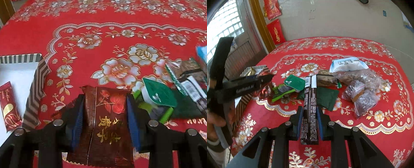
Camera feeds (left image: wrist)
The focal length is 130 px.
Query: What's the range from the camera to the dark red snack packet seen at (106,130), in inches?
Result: Approximately 3.9in.
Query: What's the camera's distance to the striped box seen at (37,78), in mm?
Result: Roughly 172mm.
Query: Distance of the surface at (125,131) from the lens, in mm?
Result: Close to 100mm.
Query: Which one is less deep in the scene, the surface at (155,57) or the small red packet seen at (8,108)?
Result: The small red packet seen at (8,108) is closer.
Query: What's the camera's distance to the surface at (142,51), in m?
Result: Approximately 0.235m.
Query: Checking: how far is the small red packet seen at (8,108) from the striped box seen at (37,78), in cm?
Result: approx 6.9cm
